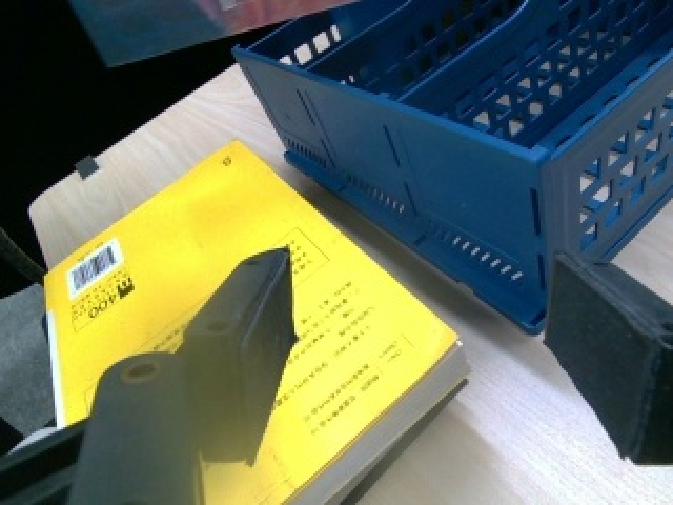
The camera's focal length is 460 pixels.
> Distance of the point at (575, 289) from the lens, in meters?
0.084
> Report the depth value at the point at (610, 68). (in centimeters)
28.3
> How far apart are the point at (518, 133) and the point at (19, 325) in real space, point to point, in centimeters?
195.5
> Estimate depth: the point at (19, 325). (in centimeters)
174.3
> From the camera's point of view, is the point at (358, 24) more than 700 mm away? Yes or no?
no
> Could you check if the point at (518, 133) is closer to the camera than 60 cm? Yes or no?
yes
